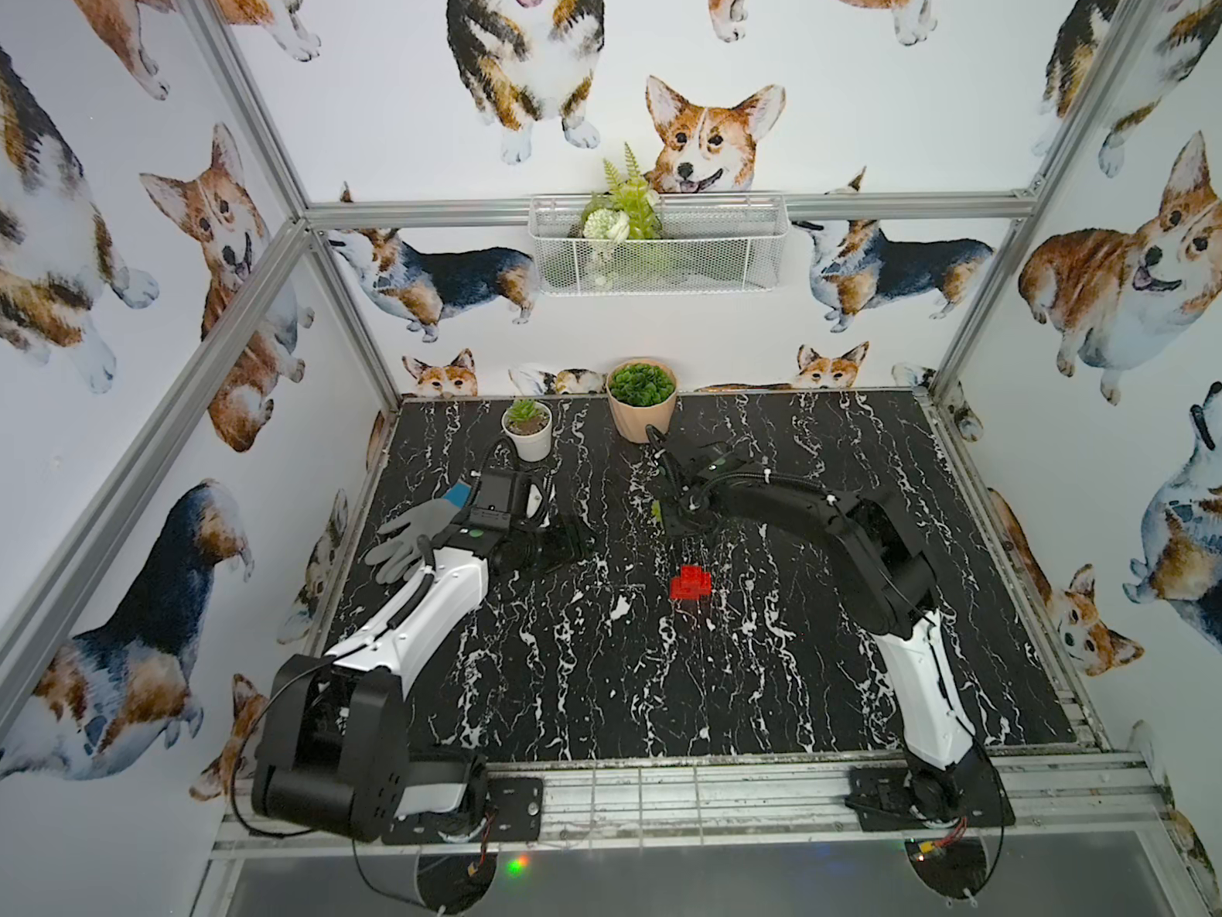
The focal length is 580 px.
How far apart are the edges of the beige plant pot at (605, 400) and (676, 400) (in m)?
0.131
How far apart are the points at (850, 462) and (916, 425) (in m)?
0.181
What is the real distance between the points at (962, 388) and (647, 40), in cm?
91.3
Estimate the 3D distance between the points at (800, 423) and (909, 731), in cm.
64.8
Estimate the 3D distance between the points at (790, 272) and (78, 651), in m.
1.044
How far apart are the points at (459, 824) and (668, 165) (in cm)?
96.4
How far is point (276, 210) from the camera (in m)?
0.902
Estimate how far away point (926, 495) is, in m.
1.076
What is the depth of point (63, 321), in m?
0.550
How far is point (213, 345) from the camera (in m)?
0.727
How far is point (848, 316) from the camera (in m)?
1.155
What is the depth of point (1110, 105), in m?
0.821
